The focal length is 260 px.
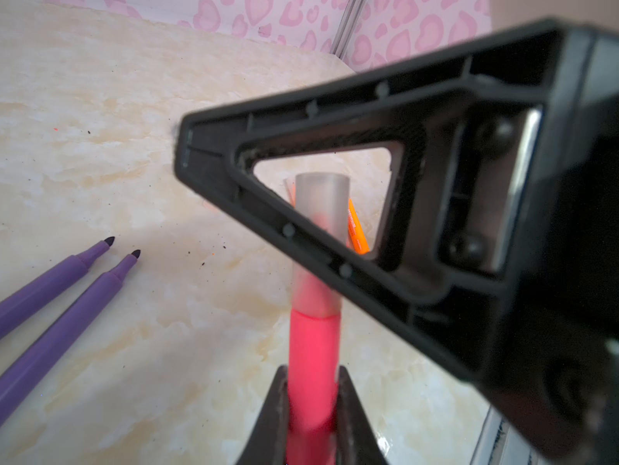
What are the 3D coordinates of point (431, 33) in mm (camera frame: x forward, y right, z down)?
(639, 300, -456)

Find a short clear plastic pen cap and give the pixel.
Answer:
(320, 202)

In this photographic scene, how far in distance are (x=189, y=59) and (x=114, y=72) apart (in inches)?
5.09

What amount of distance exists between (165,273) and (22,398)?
0.093 metres

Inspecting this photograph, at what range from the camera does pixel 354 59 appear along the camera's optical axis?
0.793m

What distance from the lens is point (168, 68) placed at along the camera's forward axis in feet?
1.257

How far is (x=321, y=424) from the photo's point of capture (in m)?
0.068

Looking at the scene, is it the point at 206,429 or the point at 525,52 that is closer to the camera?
the point at 525,52

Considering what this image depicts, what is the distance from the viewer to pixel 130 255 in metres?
0.192

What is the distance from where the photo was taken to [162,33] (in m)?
0.440

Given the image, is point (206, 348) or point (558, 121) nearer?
point (558, 121)

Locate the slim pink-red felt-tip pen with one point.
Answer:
(313, 350)

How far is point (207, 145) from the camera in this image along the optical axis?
0.062 m

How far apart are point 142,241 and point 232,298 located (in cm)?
8.6

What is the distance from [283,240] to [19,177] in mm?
269

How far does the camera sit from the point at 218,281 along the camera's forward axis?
0.217 m

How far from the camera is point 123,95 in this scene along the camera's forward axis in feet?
1.015

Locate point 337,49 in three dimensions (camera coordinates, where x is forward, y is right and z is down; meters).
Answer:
(0.792, 0.086, -0.522)

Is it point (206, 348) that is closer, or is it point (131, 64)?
point (206, 348)
